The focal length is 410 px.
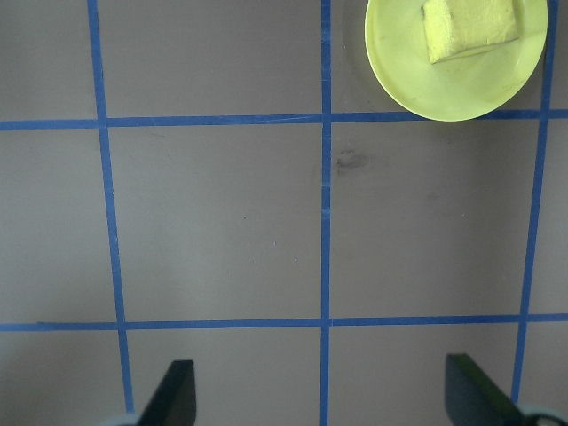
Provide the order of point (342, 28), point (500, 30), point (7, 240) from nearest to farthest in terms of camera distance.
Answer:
1. point (500, 30)
2. point (342, 28)
3. point (7, 240)

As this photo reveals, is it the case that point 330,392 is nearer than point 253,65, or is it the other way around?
point 253,65

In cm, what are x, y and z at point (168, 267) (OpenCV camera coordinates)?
(-13.9, 6.4, 47.9)

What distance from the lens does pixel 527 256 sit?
477 millimetres

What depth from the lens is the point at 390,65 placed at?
1.401ft

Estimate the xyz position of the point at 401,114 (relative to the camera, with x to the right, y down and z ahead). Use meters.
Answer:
(0.123, -0.105, 0.444)

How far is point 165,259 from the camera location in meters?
0.477

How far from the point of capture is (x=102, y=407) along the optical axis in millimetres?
517

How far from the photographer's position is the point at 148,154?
1.484ft

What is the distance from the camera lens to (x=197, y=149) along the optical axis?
45.1 cm

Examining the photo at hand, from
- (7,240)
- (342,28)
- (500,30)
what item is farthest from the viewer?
(7,240)

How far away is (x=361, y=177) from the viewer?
0.457 meters

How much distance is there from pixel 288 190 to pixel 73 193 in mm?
242

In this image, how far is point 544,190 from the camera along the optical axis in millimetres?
461

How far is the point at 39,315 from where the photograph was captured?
491mm

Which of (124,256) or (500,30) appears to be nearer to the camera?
(500,30)

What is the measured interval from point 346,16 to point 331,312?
1.081 feet

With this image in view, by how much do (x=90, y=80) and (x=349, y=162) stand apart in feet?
0.958

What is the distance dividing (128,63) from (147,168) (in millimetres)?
111

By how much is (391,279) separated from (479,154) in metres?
0.170

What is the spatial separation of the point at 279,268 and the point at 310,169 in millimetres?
120

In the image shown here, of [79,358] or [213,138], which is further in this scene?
[79,358]

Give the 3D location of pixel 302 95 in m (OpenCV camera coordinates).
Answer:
(0.016, -0.125, 0.439)
